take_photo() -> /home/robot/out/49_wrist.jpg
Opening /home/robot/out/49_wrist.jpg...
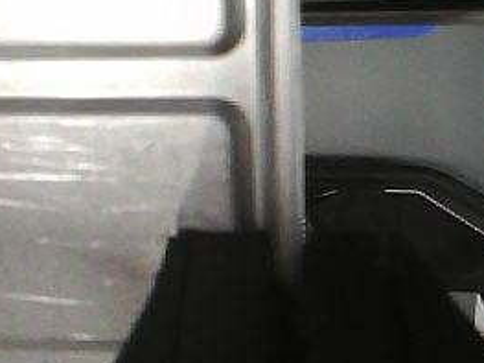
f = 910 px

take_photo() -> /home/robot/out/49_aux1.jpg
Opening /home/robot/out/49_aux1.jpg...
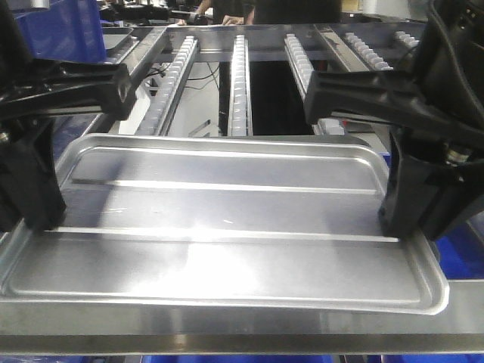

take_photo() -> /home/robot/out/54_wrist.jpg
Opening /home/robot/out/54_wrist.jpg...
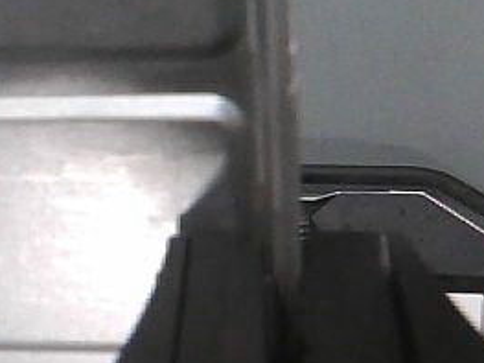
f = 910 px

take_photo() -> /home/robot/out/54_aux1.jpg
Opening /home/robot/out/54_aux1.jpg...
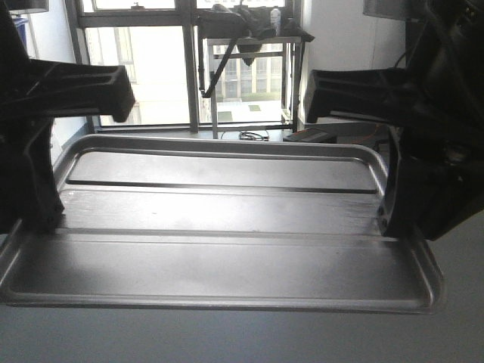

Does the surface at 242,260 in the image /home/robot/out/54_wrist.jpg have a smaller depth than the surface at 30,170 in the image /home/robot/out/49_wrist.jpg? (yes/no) yes
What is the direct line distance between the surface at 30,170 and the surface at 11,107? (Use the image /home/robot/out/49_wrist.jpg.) 1.0 cm
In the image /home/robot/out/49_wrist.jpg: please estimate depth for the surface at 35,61 12.8 cm
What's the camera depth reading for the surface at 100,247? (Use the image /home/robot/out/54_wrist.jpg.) 15.3 cm
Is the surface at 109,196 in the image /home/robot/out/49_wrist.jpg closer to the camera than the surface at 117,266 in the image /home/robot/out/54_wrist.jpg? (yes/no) yes
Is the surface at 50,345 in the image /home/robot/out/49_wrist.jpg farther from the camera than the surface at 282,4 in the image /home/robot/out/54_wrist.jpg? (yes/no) yes
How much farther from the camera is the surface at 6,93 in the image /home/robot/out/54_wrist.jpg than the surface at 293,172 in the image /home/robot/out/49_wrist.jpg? 2.2 cm
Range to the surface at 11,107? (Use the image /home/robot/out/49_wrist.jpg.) 13.2 cm
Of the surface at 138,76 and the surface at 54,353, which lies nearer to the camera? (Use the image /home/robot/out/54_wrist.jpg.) the surface at 138,76
